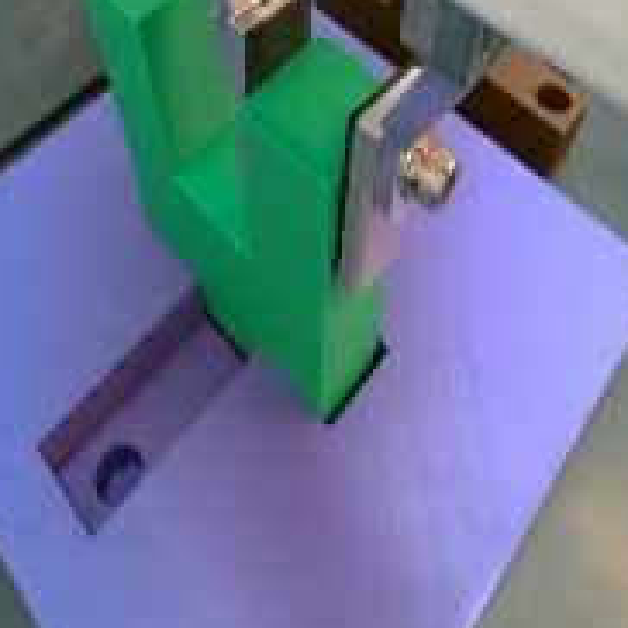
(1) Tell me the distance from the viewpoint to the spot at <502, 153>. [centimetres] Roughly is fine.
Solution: 25cm from the camera.
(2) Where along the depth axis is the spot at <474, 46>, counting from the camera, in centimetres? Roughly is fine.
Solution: The camera is 10cm from the spot at <474, 46>.
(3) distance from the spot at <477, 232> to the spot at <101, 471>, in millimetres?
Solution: Just about 167mm.
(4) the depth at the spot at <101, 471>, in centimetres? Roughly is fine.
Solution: Roughly 20cm.
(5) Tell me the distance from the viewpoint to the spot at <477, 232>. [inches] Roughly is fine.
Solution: Close to 9in.
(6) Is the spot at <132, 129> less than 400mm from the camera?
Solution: Yes.
